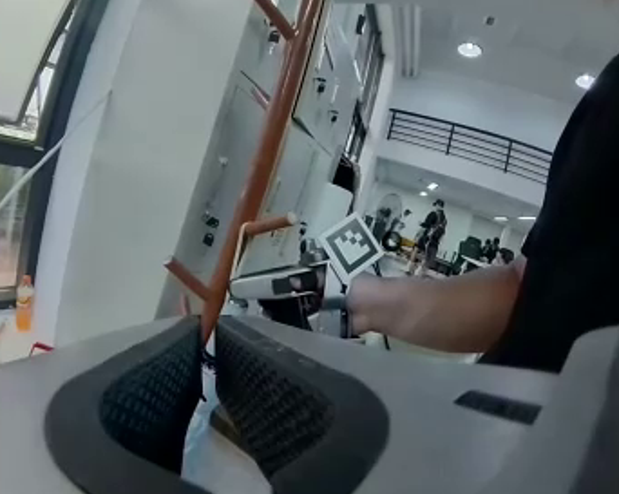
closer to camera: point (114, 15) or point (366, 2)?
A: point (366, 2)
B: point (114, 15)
B
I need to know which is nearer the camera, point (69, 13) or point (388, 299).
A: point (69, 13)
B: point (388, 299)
B
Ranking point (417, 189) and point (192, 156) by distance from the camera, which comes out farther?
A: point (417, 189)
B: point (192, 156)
A
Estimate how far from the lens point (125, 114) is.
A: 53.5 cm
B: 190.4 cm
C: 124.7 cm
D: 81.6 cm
A
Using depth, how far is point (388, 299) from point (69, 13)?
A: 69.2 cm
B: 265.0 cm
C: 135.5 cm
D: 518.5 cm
C
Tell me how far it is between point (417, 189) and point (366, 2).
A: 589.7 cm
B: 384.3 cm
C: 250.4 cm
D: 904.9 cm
A
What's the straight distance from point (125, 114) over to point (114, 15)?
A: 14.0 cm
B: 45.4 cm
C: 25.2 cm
B
